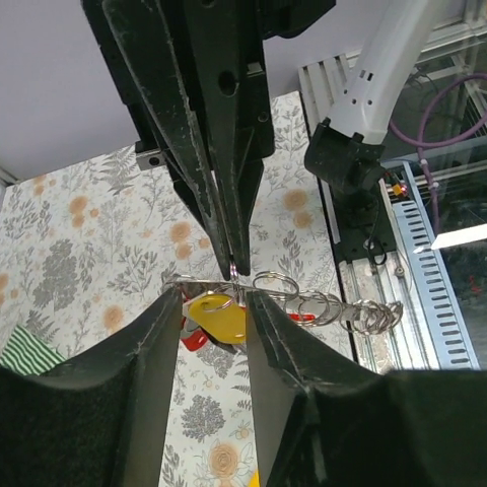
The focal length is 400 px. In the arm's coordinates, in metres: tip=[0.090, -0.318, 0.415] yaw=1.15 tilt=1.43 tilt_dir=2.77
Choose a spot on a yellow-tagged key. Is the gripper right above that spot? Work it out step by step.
Yellow-tagged key: at (225, 324)
Spot straight below the gripper: (331, 424)
Offset right in the picture ~ -0.009 m
Offset up in the picture ~ 0.005 m
Picture right, in the arm's axes = (cos(yaw), sin(yaw)) = (cos(1.15), sin(1.15)) = (0.408, 0.913)
Picture up, in the arm's axes = (-sin(yaw), cos(yaw)) = (-0.913, 0.408)
Move = offset right * picture right + offset up * picture up = -0.009 * (0.408, 0.913) + 0.005 * (-0.913, 0.408) = (-0.008, -0.006) m
Target = tip + move = (0.090, -0.318) + (-0.008, -0.006) = (0.082, -0.324) m
Length of the move = sqrt((-0.008)**2 + (-0.006)**2) = 0.010 m
Lined up (within 0.02 m)? 0.010 < 0.02, so yes
